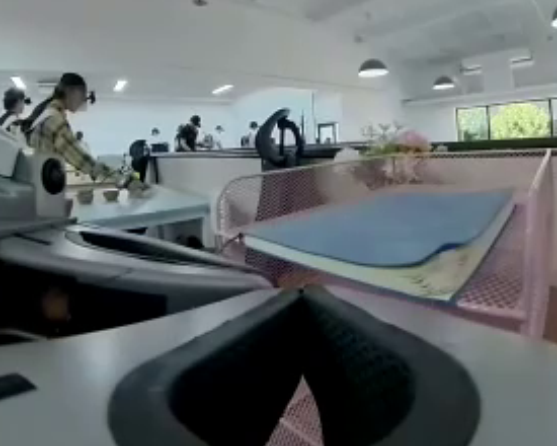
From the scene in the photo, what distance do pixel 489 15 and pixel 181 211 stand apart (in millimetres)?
5668

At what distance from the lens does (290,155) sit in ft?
2.81

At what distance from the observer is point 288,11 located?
14.573ft

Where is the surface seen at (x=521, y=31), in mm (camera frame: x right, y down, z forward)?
(4440, -3193, 3771)

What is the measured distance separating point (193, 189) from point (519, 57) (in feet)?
19.08

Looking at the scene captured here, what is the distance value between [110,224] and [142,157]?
144.1 centimetres

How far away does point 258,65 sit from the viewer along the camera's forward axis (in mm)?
4705

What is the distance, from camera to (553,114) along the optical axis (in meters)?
4.08

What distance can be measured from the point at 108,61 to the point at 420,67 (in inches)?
225.21

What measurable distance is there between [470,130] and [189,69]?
5.24 metres

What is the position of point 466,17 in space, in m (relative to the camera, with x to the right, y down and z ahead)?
(3.227, -3.322, 3.792)

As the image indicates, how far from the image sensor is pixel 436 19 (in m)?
3.89

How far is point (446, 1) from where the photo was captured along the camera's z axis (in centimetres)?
359.0

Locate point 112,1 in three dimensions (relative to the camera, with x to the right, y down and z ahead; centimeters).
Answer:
(-249.6, -297.4, 334.1)

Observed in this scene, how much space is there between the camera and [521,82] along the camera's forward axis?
13.849ft

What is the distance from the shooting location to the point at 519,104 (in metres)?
4.33

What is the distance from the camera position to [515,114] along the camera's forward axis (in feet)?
14.56
